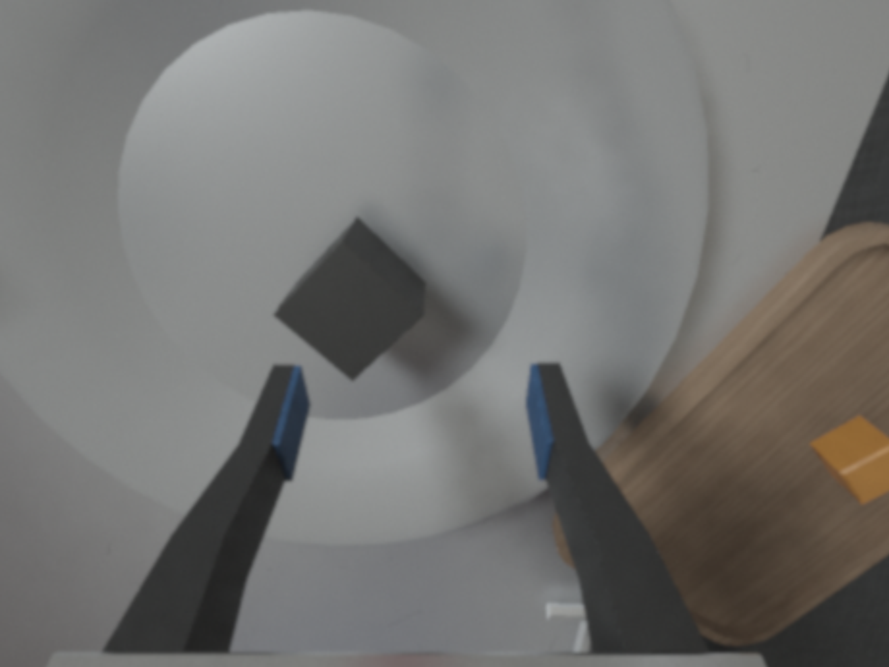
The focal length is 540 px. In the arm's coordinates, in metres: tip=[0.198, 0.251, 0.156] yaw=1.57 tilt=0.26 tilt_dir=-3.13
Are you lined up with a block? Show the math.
Block: at (862, 459)
Going straight down, the gripper lands at: (422, 304)
Gap right in the image ≈ 0.173 m
Gap up in the image ≈ -0.059 m
Image right, in the arm's axes = (cos(yaw), sin(yaw)) = (cos(1.57), sin(1.57)) = (0.001, 1.000)
Image up, in the arm's axes = (-sin(yaw), cos(yaw)) = (-1.000, 0.001)
Move = gap right · image right + gap up · image up = 0.173 · (0.001, 1.000) + (-0.059) · (-1.000, 0.001) = (0.059, 0.173) m
Goal = tip + move = (0.198, 0.251) + (0.059, 0.173) = (0.257, 0.424) m
Distance to move = √(0.059² + 0.173²) = 0.183 m
Lined up (within 0.02 m)? 0.183 ≥ 0.02, so no
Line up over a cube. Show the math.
Cube: at (354, 300)
Going straight down, the gripper lands at: (422, 304)
Gap right in the image ≈ -0.021 m
Gap up in the image ≈ 0.015 m
Image right, in the arm's axes = (cos(yaw), sin(yaw)) = (cos(1.57), sin(1.57)) = (0.001, 1.000)
Image up, in the arm's axes = (-sin(yaw), cos(yaw)) = (-1.000, 0.001)
Move = gap right · image right + gap up · image up = -0.021 · (0.001, 1.000) + 0.015 · (-1.000, 0.001) = (-0.015, -0.021) m
Goal = tip + move = (0.198, 0.251) + (-0.015, -0.021) = (0.183, 0.230) m
Distance to move = √((-0.015)² + (-0.021)²) = 0.026 m
Already lined up (within 0.02 m)? 0.026 ≥ 0.02, so no
